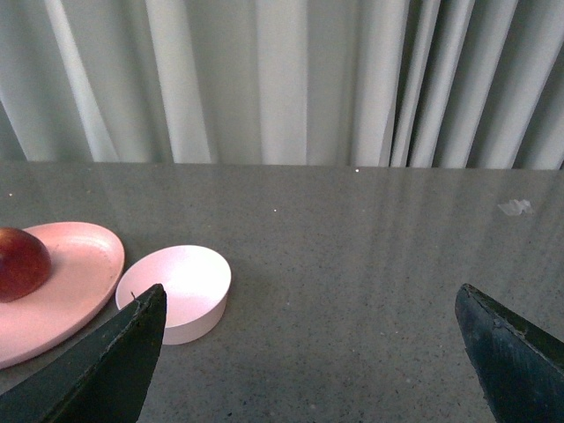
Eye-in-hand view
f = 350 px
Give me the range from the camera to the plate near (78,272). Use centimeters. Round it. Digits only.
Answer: 45
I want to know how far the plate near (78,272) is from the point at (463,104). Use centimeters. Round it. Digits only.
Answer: 67
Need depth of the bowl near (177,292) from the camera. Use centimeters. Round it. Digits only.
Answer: 42
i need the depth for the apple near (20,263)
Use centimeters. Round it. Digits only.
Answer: 40
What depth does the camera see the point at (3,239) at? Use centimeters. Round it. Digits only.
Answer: 39
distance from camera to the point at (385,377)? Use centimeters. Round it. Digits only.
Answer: 33
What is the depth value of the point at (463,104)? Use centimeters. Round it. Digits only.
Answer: 63
